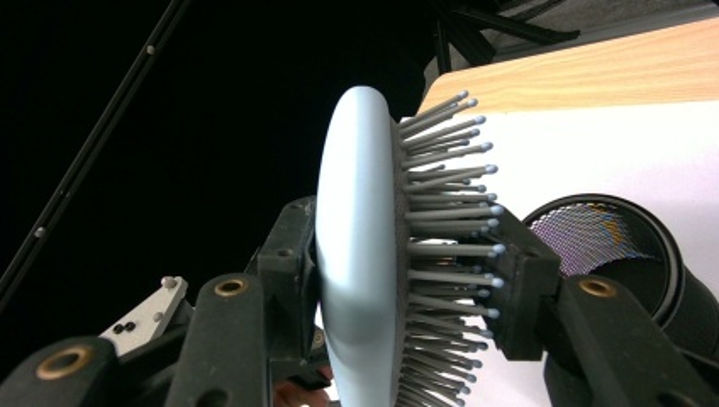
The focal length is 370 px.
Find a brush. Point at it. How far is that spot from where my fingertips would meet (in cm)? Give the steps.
Where the fingertips would meet: pixel (387, 231), depth ≈ 11.2 cm
Brush: pixel (407, 245), depth ≈ 8.8 cm
Ahead = object depth - fingertip depth = 8.8 - 11.2 = -2.4 cm
Right of the fingertips ≈ 0.3 cm
Down from the fingertips ≈ 0.2 cm
Straight-line distance = √(ahead² + right² + down²) = √((-2.4)² + 0.3² + 0.2²) = 2.4 cm
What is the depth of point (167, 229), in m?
1.027
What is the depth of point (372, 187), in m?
0.076
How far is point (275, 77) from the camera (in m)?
1.154
